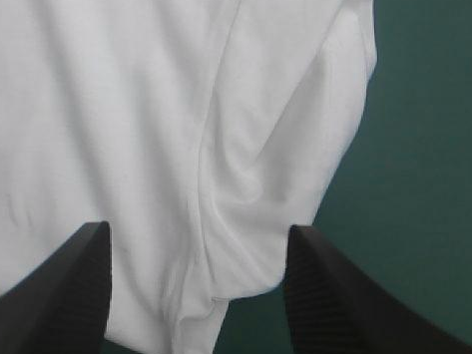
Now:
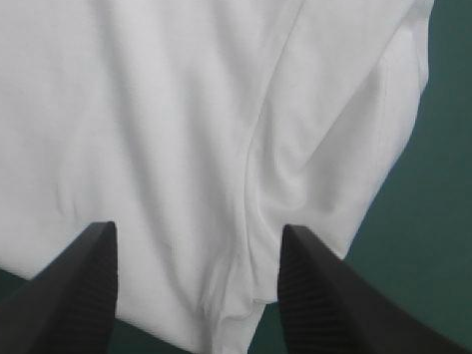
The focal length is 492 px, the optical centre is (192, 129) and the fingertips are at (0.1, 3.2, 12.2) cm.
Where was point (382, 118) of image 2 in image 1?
[330, 103]
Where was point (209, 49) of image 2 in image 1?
[154, 45]
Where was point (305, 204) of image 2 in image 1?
[259, 197]
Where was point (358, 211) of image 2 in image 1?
[311, 201]
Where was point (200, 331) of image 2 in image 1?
[161, 334]
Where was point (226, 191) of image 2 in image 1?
[179, 189]
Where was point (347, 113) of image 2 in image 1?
[295, 101]
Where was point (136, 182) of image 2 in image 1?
[89, 187]
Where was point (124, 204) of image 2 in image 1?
[78, 210]
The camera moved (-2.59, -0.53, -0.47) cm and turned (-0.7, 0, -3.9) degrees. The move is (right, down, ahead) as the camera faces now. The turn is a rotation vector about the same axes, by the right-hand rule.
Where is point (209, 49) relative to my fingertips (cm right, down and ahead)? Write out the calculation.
In image 1: (154, 45)
Lens distortion: small
Without the rotation = (154, 45) rotated by (0.7, 0, 3.9) degrees = (160, 36)
Parallax in x = 160 − 209 = -49 px
Pixels from centre = 160 − 192 = -32 px
Depth = (focal length × move right − pixels from centre × move ahead) ÷ parallax = (492 × (-2.59) − (-32) × (-0.47)) ÷ (-49) = (-1274.28 − 15.04) ÷ (-49) = -1289.32 ÷ (-49) = 26.3 cm
Right of the camera = (x − centre x) × depth ÷ focal length = (209 − 192) × 26.3 ÷ 492 = 0.9 cm
Down from the camera = (y − centre y) × depth ÷ focal length = (49 − 129) × 26.3 ÷ 492 = -4.3 cm
From the fingertips = (right, down, depth) − fingertips = (0.9, -4.3, 26.3) − (0.1, 3.2, 12.2) = (0.8, -7.5, 14.1) cm
Between the fingers? no
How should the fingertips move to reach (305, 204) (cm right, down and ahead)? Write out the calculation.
In image 1: (259, 197)
Lens distortion: small
Without the rotation = (259, 197) rotated by (0.7, 0, 3.9) degrees = (254, 195)
Parallax in x = 254 − 305 = -51 px
Pixels from centre = 254 − 192 = 62 px
Depth = (focal length × move right − pixels from centre × move ahead) ÷ parallax = (492 × (-2.59) − 62 × (-0.47)) ÷ (-51) = (-1274.28 − (-29.14)) ÷ (-51) = -1245.14 ÷ (-51) = 24.4 cm
Right of the camera = (x − centre x) × depth ÷ focal length = (305 − 192) × 24.4 ÷ 492 = 5.6 cm
Down from the camera = (y − centre y) × depth ÷ focal length = (204 − 129) × 24.4 ÷ 492 = 3.7 cm
From the fingertips = (right, down, depth) − fingertips = (5.6, 3.7, 24.4) − (0.1, 3.2, 12.2) = (5.5, 0.5, 12.2) cm
Between the fingers? no
